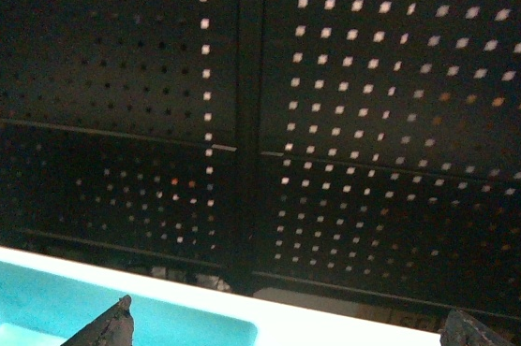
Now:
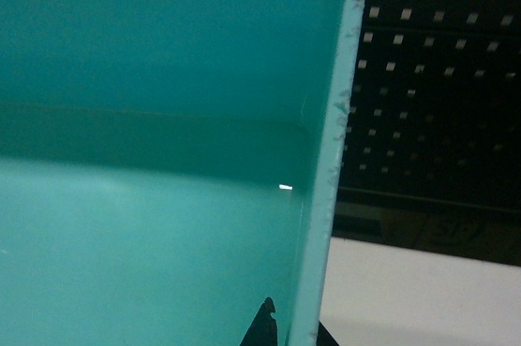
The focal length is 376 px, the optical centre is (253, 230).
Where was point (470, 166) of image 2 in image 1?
[426, 269]
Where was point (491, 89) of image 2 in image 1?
[431, 209]
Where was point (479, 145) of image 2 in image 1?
[430, 252]
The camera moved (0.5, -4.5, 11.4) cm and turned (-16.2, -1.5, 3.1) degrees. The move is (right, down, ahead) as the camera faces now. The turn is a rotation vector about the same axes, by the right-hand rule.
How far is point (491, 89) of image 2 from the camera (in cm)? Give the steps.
In image 1: (431, 209)
Lens distortion: small
Corrected for the turn = (431, 209) rotated by (16.2, 1.5, -3.1) degrees = (450, 86)
Shift in x = 450 - 491 = -41 px
Pixels from centre = 450 - 253 = 197 px
Depth = (focal length * move right - pixels from centre * move ahead) / shift = (376 * 0.5 - 197 * 11.4) / (-41) = (188 - 2245.8) / (-41) = -2057.8 / (-41) = 50.2 cm
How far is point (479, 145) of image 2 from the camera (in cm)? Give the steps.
In image 1: (430, 252)
Lens distortion: small
Corrected for the turn = (430, 252) rotated by (16.2, 1.5, -3.1) degrees = (445, 133)
Shift in x = 445 - 479 = -34 px
Pixels from centre = 445 - 253 = 192 px
Depth = (focal length * move right - pixels from centre * move ahead) / shift = (376 * 0.5 - 192 * 11.4) / (-34) = (188 - 2188.8) / (-34) = -2000.8 / (-34) = 58.8 cm
